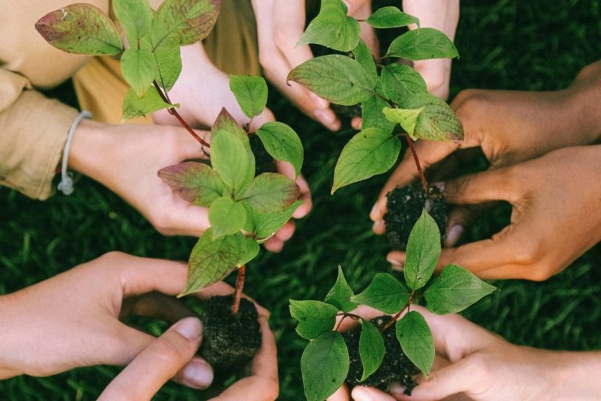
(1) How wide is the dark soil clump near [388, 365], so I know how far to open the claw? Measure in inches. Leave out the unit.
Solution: 2.2
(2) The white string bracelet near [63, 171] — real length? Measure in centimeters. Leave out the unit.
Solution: 7.2
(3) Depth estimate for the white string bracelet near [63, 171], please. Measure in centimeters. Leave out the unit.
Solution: 74.5
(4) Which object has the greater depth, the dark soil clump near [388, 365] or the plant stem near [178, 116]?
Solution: dark soil clump
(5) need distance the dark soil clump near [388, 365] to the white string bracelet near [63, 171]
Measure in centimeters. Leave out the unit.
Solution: 31.5
